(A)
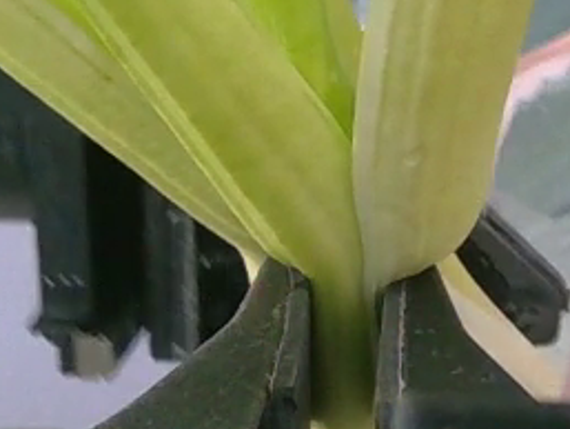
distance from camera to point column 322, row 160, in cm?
12.0cm.
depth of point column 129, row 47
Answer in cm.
10.8cm.
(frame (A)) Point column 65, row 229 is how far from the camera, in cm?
18.2cm.
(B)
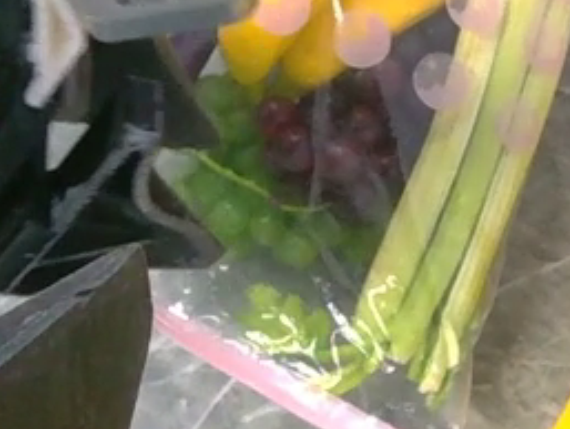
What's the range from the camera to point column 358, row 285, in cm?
43.5cm.
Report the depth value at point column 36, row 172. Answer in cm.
28.8cm.
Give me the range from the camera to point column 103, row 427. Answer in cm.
13.4cm.
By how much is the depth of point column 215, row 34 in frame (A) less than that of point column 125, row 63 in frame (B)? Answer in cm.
16.4cm.
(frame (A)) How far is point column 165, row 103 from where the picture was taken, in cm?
11.2cm.
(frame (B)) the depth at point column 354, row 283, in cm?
43.6cm.
